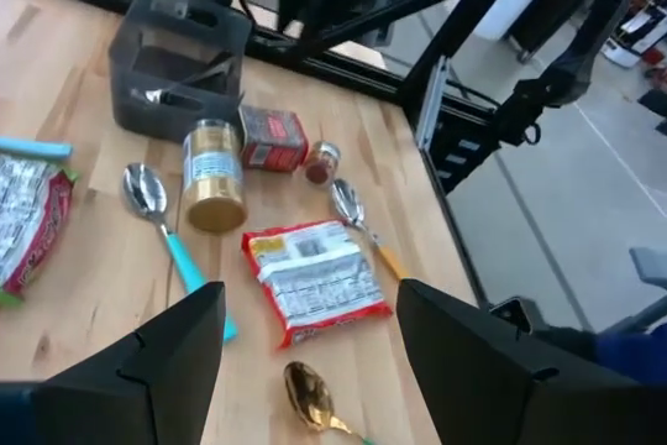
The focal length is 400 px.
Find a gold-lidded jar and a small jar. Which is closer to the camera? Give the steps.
Gold-lidded jar: pixel (214, 199), depth: about 35.8 cm
Small jar: pixel (320, 165), depth: about 48.2 cm
Compare the depths: 35.8 < 48.2
Closer to the camera: gold-lidded jar
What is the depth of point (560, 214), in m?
2.543
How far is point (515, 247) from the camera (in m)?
2.144
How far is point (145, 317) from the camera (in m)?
0.326
